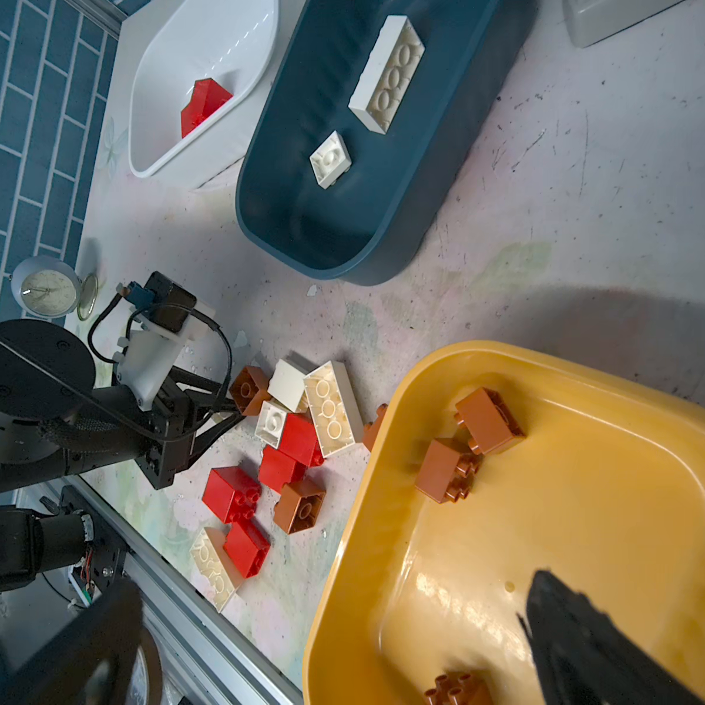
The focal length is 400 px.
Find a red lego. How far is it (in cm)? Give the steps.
Location: (232, 490)
Edges: (205, 487), (257, 502)
Span in the image = sqrt((257 - 205)**2 + (502 - 487)**2) = 54 px
Actual span ~ 5.0 cm
Distance = focal length * actual span / span in the image = 400 * 5.0 / 54 = 37.0 cm
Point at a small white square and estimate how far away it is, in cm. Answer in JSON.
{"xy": [331, 163], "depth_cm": 34.2}
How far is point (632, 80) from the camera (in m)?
0.229
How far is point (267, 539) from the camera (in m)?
0.359
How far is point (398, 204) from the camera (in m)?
0.237
